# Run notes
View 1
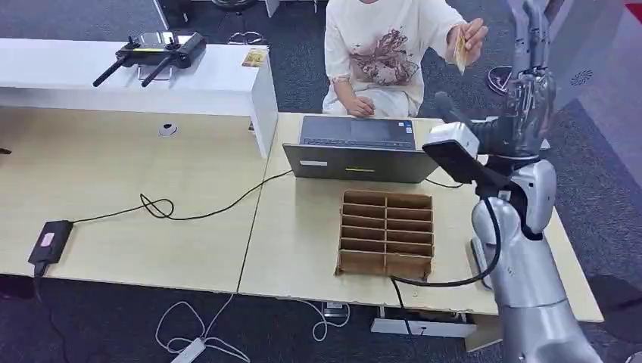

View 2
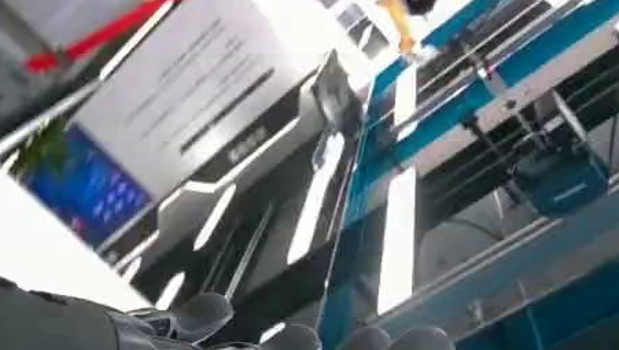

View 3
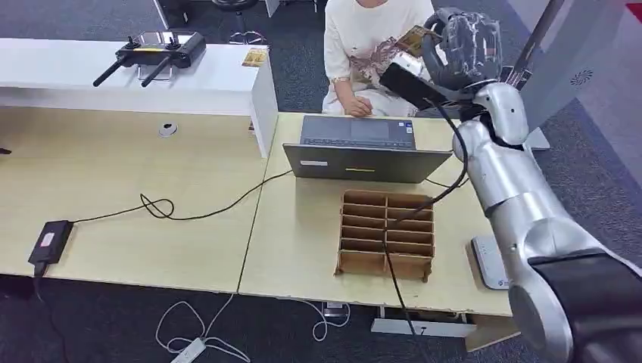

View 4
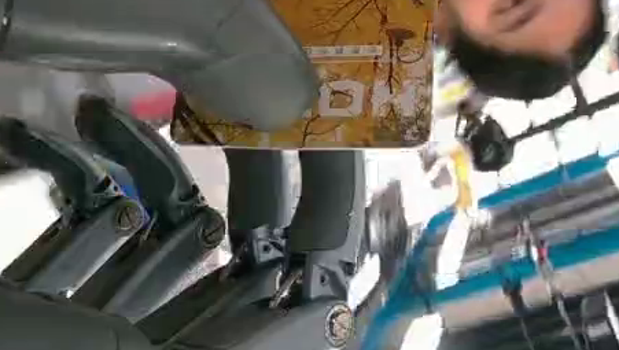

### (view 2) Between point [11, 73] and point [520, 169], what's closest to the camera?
point [11, 73]

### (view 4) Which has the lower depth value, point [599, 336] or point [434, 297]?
point [599, 336]

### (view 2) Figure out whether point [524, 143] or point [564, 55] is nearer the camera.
point [524, 143]

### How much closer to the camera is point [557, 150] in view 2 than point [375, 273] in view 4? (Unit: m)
2.57 m

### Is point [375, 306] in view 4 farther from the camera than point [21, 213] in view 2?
yes

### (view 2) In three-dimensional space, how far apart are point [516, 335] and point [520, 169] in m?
around 0.66 m

